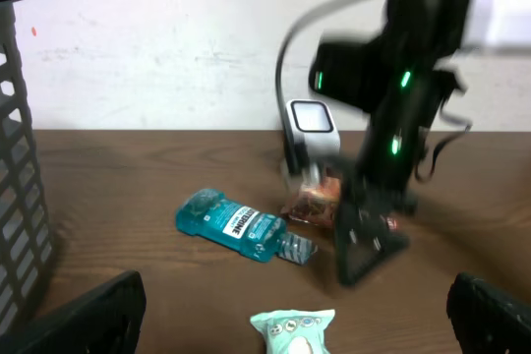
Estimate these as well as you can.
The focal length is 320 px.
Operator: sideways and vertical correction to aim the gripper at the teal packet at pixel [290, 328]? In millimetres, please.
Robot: Left 3 mm, down 190 mm
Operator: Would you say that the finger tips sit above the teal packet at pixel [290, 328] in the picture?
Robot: Yes
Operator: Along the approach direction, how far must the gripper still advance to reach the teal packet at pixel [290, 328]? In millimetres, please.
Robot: 137 mm
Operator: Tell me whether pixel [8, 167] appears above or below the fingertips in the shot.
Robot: Above
